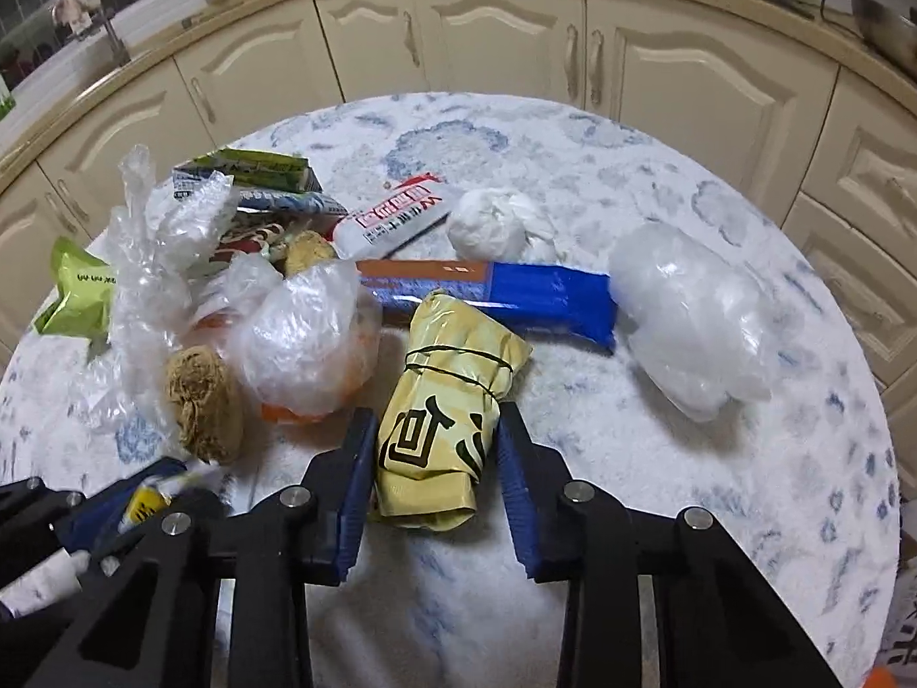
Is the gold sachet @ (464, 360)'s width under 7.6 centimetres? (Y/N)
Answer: Y
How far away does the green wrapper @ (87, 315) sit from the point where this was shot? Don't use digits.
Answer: Seventeen centimetres
